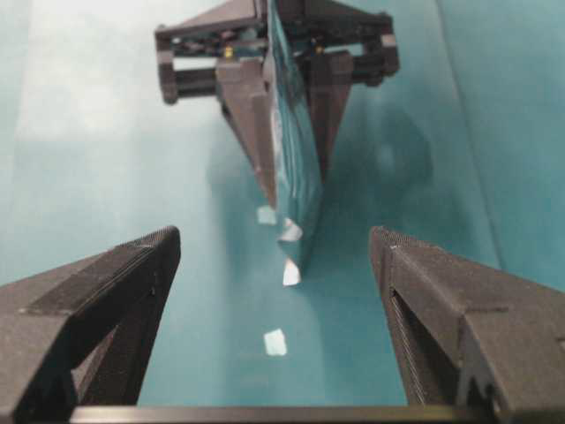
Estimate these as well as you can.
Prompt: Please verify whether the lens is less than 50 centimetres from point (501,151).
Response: Yes.

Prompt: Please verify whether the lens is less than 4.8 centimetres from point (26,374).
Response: No.

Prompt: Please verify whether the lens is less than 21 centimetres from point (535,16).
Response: No.

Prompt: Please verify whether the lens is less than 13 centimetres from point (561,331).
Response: Yes.

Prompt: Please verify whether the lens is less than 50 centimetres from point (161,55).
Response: Yes.

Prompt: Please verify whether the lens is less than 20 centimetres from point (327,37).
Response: No.

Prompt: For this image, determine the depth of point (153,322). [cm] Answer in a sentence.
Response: Point (153,322) sits 13.6 centimetres from the camera.

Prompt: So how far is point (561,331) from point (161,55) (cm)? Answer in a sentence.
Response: A straight line from point (561,331) to point (161,55) would be 29.4 centimetres long.

